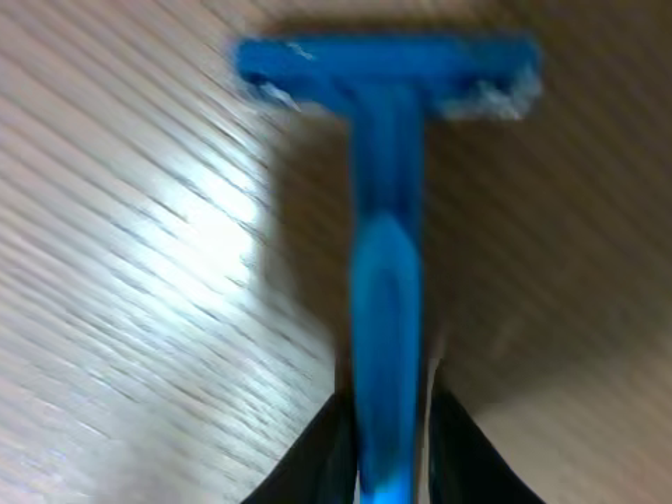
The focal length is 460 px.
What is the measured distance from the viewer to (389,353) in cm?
7.7

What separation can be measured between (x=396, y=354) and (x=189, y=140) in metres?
0.05

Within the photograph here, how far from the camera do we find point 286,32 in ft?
0.23

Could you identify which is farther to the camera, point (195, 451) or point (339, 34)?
point (195, 451)

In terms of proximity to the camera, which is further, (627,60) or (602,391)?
(602,391)

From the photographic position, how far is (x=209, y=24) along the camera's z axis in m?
0.07

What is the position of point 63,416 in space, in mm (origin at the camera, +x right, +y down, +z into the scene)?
(-57, 35, 102)

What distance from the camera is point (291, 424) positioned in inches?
3.92

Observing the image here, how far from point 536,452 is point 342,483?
0.161 feet

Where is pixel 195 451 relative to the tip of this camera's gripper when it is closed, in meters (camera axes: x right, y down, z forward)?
(-0.040, 0.010, 0.009)

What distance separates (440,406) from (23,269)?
0.08m

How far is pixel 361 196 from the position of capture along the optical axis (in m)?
0.07

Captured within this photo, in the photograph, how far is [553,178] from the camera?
7.5 centimetres

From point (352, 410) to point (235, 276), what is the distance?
0.04 meters

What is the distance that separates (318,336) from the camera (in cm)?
9.1

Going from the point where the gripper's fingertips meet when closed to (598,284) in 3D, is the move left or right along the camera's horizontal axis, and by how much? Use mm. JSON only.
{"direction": "right", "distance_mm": 42}

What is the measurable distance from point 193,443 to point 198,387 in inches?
0.62

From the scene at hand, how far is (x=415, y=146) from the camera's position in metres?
0.07

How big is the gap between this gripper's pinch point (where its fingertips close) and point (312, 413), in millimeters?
14

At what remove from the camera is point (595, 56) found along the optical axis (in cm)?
6.7

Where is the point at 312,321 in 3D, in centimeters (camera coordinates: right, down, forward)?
(-0.4, 1.3, 8.9)

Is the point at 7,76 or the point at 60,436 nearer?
the point at 7,76

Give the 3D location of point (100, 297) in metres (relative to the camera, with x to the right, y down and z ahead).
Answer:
(-0.044, 0.009, 0.090)

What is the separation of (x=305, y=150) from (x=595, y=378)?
76mm
